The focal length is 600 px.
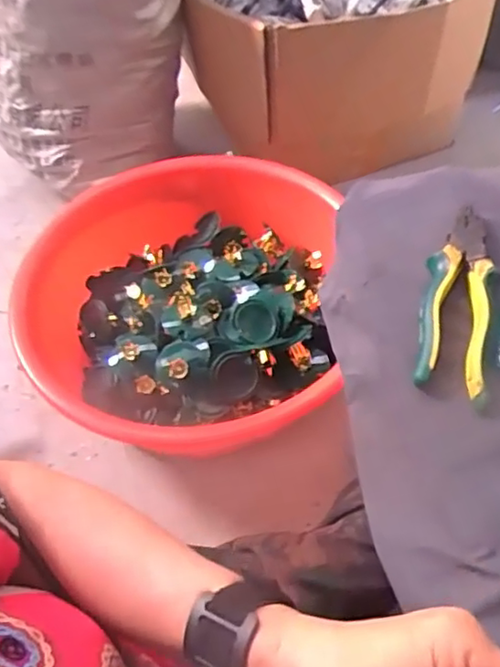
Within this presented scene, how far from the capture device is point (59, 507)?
354 millimetres

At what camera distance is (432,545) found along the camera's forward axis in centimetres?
39.2

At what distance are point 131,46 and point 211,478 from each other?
2.515 ft

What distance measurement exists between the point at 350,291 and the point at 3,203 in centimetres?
106.7

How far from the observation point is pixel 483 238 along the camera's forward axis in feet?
1.679

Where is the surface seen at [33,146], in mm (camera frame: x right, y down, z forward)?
(-426, -367, 1179)

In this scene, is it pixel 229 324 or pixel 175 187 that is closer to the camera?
pixel 229 324

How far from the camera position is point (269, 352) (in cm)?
90.1

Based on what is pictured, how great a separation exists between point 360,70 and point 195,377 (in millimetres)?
635

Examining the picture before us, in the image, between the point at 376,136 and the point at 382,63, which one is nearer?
the point at 382,63

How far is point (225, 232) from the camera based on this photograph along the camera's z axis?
113.1cm

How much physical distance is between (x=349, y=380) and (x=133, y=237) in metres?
0.683

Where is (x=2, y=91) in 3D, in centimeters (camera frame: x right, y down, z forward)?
(-46.7, -45.5, 113.2)

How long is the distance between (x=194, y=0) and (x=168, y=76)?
0.168m

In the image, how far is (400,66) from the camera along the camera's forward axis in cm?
108.0

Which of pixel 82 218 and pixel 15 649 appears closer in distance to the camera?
pixel 15 649

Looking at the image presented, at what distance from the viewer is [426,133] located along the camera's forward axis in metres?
1.207

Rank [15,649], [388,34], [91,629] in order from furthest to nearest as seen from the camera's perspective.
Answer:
1. [388,34]
2. [91,629]
3. [15,649]

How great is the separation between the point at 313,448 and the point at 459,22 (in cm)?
77.0

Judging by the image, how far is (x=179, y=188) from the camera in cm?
110.3

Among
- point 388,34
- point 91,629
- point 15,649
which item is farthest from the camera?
point 388,34

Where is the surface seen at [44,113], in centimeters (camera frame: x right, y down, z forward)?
(-38.1, -40.6, 111.2)

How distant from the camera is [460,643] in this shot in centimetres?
24.6
